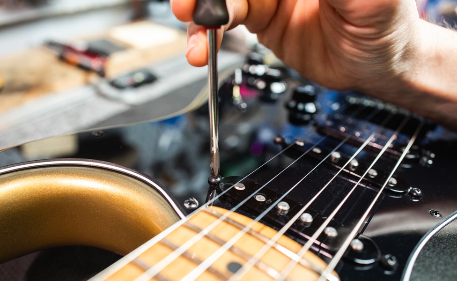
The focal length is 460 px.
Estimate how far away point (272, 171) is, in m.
0.231
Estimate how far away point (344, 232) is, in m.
0.192
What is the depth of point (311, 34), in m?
0.287
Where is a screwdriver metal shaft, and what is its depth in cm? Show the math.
Pixel: (213, 103)
Edge pixels: (211, 28), (216, 177)
Size in pixels = sqrt((216 - 211)^2 + (177 - 28)^2) = 149 px
Real size: about 6.4 cm
Depth = focal length * real size / size in pixels = 460 * 6.4 / 149 = 19.8 cm
